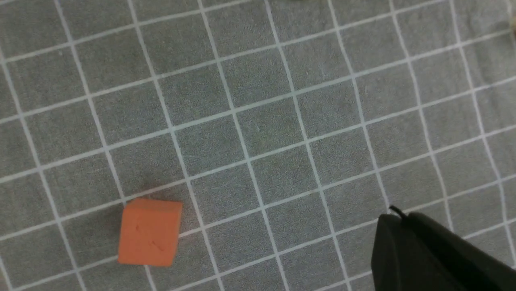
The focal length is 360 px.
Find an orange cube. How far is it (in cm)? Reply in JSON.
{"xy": [149, 231], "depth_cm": 23.8}
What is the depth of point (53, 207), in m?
0.262
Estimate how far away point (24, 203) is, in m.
0.260
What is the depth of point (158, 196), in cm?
27.5
